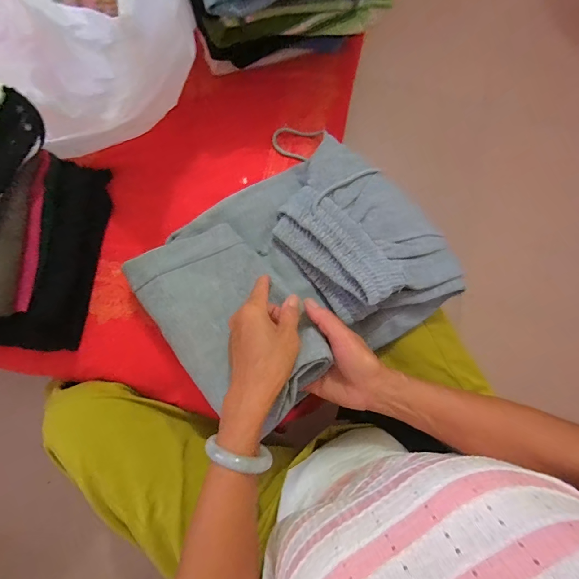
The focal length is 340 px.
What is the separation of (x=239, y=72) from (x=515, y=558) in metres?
0.632

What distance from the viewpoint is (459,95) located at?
4.940ft

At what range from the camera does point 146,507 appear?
380mm

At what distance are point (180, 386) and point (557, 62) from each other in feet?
4.932

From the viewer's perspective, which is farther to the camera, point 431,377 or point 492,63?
point 492,63

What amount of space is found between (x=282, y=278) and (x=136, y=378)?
235 mm

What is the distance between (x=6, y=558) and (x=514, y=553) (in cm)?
117.2

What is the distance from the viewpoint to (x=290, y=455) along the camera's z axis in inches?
19.41

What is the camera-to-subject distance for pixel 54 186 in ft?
1.382

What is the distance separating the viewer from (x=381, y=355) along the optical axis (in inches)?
16.60

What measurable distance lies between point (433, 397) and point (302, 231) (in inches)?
9.36

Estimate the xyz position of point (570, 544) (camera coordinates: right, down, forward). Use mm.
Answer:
(153, 139, 187)

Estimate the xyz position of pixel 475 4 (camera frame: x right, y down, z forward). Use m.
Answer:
(0.714, -1.095, 1.316)

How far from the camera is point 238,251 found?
0.423m

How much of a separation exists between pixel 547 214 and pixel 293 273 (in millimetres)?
1462

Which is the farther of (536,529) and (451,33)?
(451,33)

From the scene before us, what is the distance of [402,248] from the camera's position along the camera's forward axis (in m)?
0.401

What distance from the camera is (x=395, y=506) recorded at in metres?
0.240

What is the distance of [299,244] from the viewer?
1.411 feet

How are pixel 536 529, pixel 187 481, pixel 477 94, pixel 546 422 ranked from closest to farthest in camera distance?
pixel 536 529
pixel 546 422
pixel 187 481
pixel 477 94

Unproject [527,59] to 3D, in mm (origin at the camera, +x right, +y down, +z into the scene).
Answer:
(832, -802, 1197)

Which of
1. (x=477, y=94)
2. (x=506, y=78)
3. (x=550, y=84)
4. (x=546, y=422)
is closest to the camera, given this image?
(x=546, y=422)

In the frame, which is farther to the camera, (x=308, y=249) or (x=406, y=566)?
(x=308, y=249)
